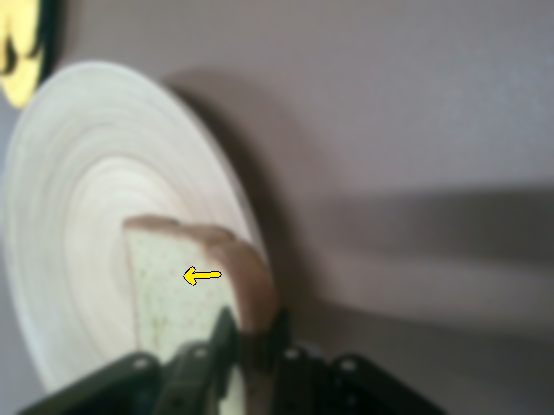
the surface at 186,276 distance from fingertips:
4.4 centimeters
